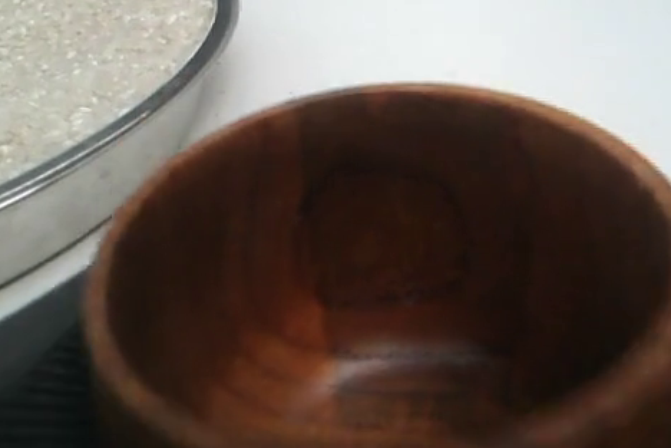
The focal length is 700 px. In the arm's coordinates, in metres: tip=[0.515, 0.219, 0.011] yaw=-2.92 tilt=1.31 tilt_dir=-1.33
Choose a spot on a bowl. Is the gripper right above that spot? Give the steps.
Bowl: at (387, 286)
Going straight down, the gripper lands at: (407, 357)
Gap right in the image ≈ -0.004 m
Gap up in the image ≈ 0.010 m
Image right, in the arm's axes = (cos(yaw), sin(yaw)) = (cos(-2.92), sin(-2.92)) = (-0.976, -0.220)
Image up, in the arm's axes = (-sin(yaw), cos(yaw)) = (0.220, -0.976)
Move = gap right × image right + gap up × image up = -0.004 × (-0.976, -0.220) + 0.010 × (0.220, -0.976) = (0.006, -0.009) m
Target = tip + move = (0.515, 0.219) + (0.006, -0.009) = (0.521, 0.210) m
Distance to move = √(0.006² + (-0.009)²) = 0.011 m
Lined up (within 0.02 m)? 0.011 < 0.02, so yes
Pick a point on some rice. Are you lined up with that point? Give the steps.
Rice: at (65, 28)
Going straight down, the gripper lands at: (407, 357)
Gap right in the image ≈ -0.113 m
Gap up in the image ≈ 0.133 m
Image right, in the arm's axes = (cos(yaw), sin(yaw)) = (cos(-2.92), sin(-2.92)) = (-0.976, -0.220)
Image up, in the arm's axes = (-sin(yaw), cos(yaw)) = (0.220, -0.976)
Move = gap right × image right + gap up × image up = -0.113 × (-0.976, -0.220) + 0.133 × (0.220, -0.976) = (0.140, -0.105) m
Target = tip + move = (0.515, 0.219) + (0.140, -0.105) = (0.655, 0.114) m
Distance to move = √(0.140² + (-0.105)²) = 0.175 m
Lined up (within 0.02 m)? 0.175 ≥ 0.02, so no
